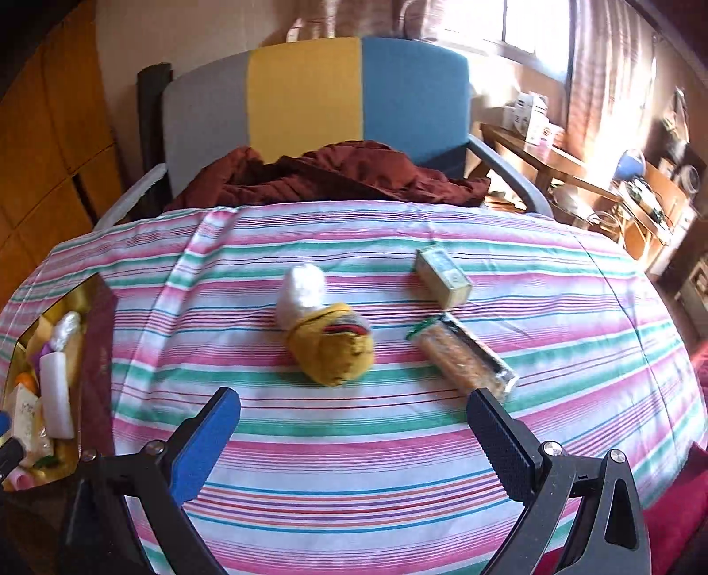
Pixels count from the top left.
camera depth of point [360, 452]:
18.8 cm
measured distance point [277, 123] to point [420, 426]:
93.0 cm
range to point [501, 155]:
94.2 cm
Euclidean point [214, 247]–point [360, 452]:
32.8 cm
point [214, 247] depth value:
35.0 cm
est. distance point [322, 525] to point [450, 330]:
19.7 cm
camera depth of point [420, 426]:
20.1 cm
